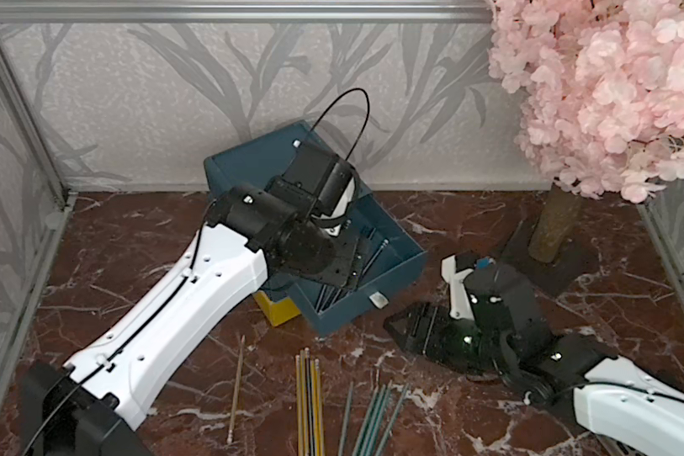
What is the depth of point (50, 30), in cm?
100.7
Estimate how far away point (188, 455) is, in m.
0.893
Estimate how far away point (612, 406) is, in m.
0.550
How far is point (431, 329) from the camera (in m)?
0.729
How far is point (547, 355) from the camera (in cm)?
61.8
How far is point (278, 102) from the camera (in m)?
1.128
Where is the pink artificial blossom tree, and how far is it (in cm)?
(630, 41), 62.7 cm
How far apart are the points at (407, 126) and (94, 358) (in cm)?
82.2
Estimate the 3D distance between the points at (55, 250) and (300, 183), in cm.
71.9
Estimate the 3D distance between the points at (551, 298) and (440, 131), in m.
0.369
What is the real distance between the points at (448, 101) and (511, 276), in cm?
56.4
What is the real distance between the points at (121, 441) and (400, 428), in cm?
55.0
